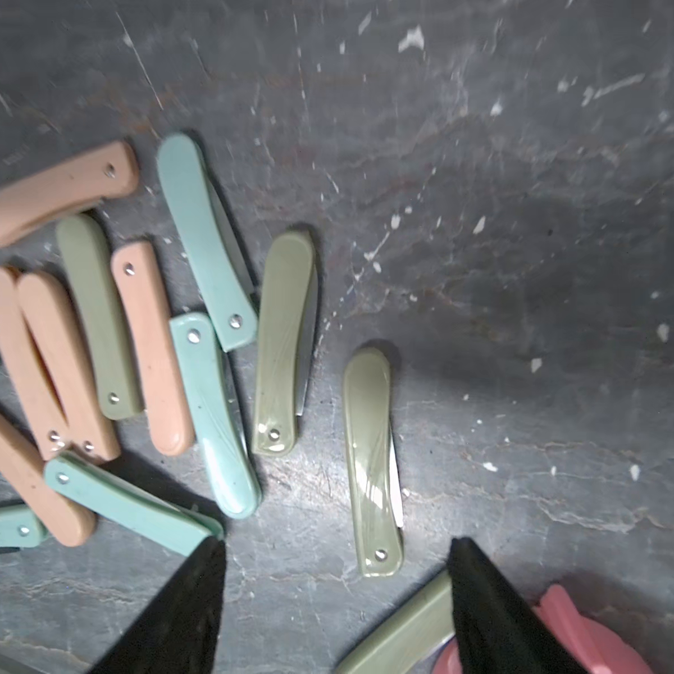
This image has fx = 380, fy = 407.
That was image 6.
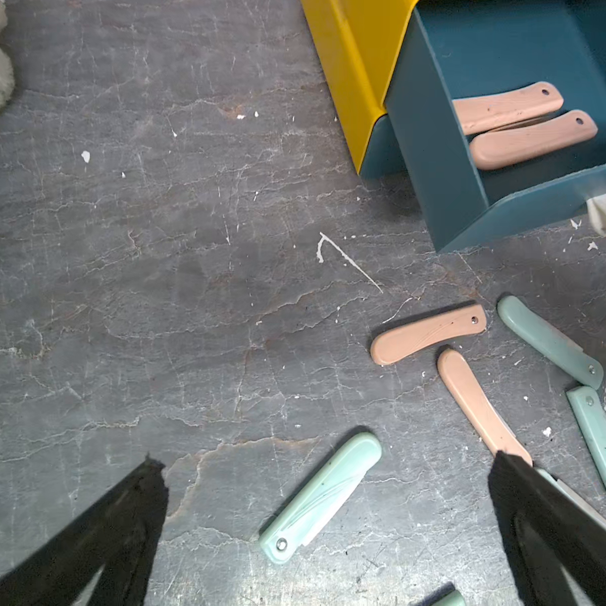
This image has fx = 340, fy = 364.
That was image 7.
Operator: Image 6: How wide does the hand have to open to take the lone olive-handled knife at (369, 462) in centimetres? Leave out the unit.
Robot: 2.4
